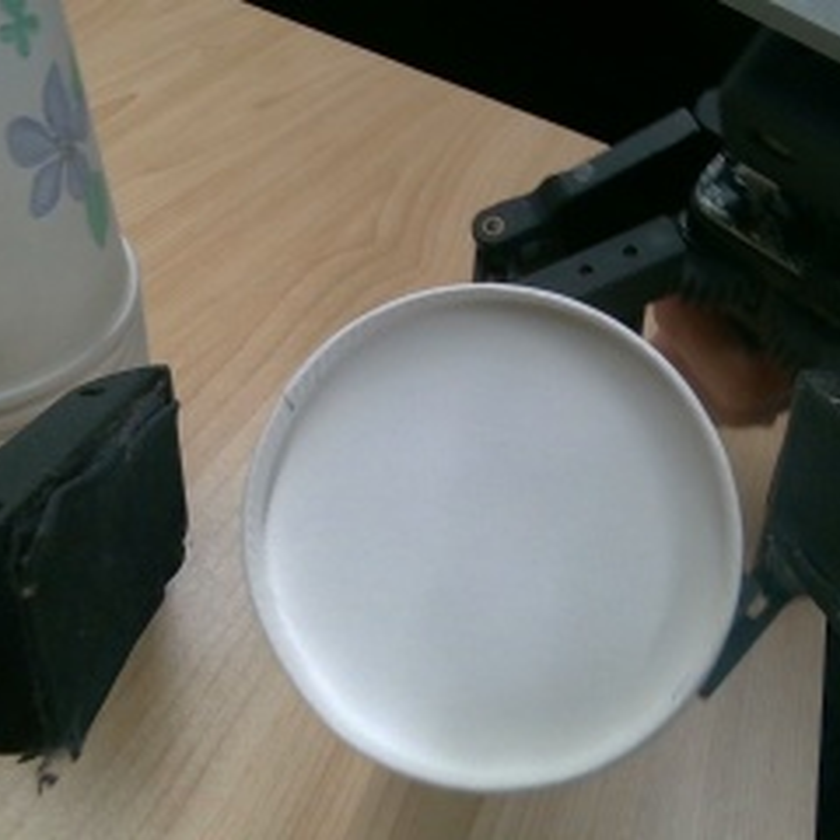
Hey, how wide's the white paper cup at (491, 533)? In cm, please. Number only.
5.6

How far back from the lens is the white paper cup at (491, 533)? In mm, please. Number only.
90

